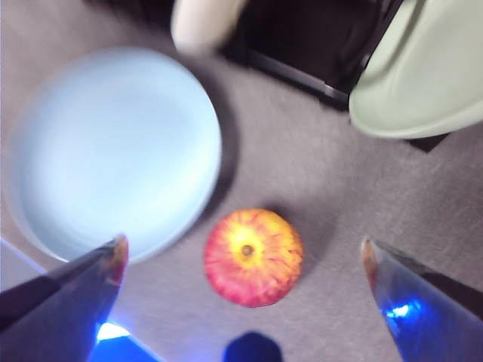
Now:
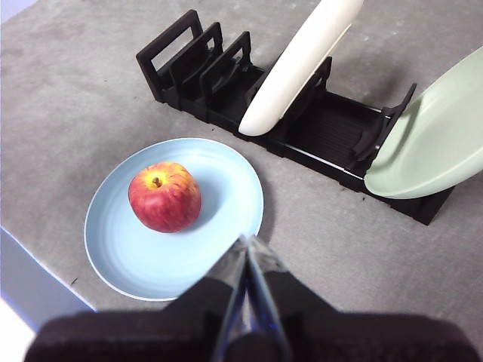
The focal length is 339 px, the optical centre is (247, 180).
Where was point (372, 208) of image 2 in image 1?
[359, 133]
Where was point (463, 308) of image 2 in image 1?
[460, 255]
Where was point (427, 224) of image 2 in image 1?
[427, 151]
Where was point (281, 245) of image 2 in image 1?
[247, 188]
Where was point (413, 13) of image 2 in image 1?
out of view
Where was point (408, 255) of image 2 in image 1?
[400, 192]
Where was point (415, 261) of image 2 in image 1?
[407, 199]
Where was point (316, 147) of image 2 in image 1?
[291, 51]
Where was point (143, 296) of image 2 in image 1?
hidden
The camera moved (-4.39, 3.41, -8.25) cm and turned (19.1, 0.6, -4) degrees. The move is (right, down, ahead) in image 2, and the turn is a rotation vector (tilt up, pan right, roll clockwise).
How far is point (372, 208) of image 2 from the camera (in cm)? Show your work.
In image 1: (359, 133)
Lens distortion: small
With the camera's turn undone = (359, 133) rotated by (-19.1, -0.6, 4) degrees = (356, 255)
Parallax in y = 255 − 208 = 47 px
Pixels from centre = 255 − 180 = 75 px
Depth = (focal length × move down − pixels from centre × move ahead) / parallax = (339 × 3.41 − 75 × (-8.25)) / 47 = (1155.99 − (-618.75)) / 47 = 1774.74 / 47 = 37.8 cm
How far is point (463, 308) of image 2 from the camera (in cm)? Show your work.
In image 1: (460, 255)
Lens distortion: small
With the camera's turn undone = (460, 255) rotated by (-19.1, -0.6, 4) degrees = (477, 405)
Parallax in y = 405 − 308 = 97 px
Pixels from centre = 405 − 180 = 225 px
Depth = (focal length × move down − pixels from centre × move ahead) / parallax = (339 × 3.41 − 225 × (-8.25)) / 97 = (1155.99 − (-1856.25)) / 97 = 3012.24 / 97 = 31.1 cm
